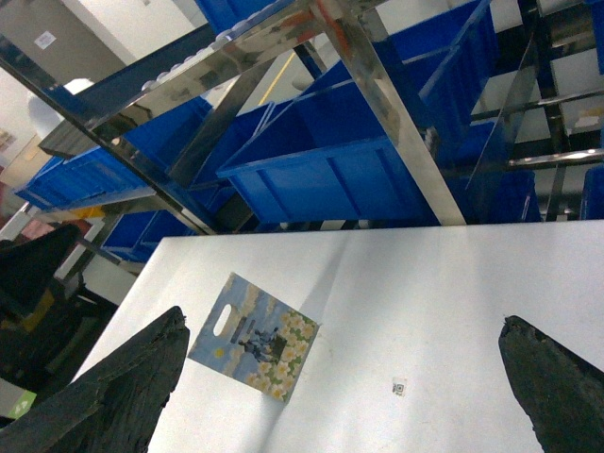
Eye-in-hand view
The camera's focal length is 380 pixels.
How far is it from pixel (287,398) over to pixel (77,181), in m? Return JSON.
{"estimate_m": 1.028}
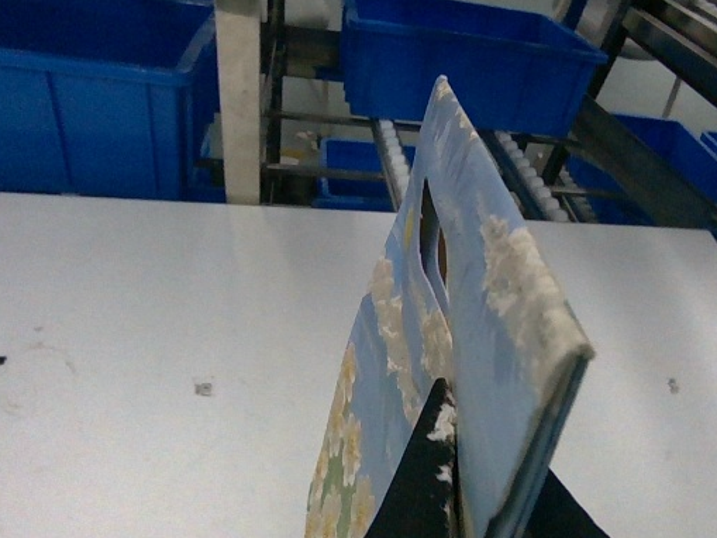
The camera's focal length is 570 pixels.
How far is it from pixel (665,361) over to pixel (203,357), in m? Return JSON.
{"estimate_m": 0.467}
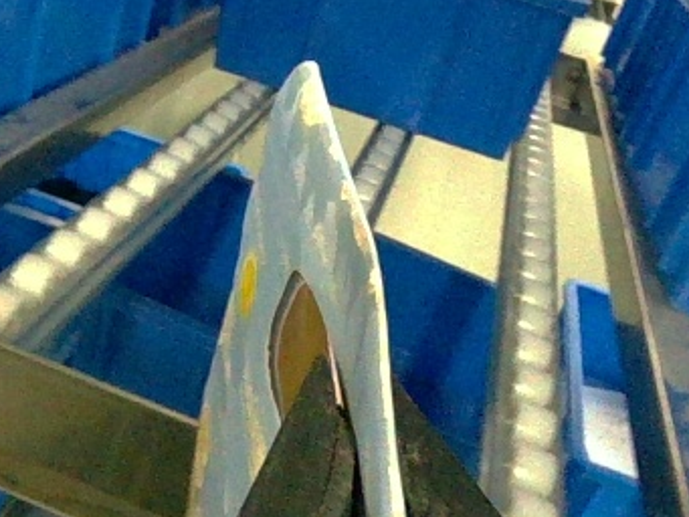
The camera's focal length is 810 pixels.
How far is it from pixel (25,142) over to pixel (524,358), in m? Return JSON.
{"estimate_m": 0.375}
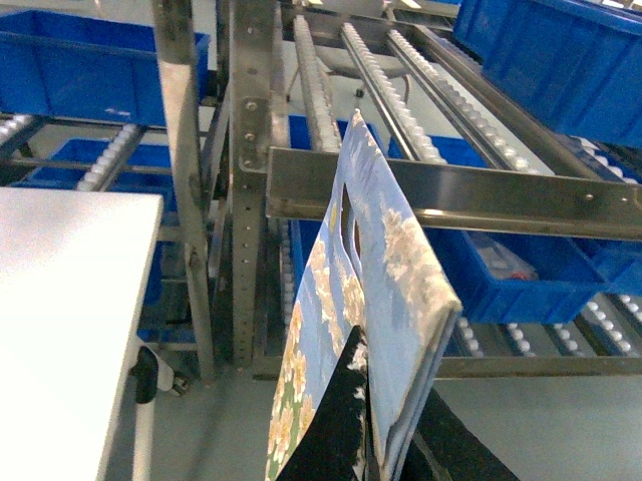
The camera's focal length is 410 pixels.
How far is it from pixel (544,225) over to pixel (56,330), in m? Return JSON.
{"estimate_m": 0.655}
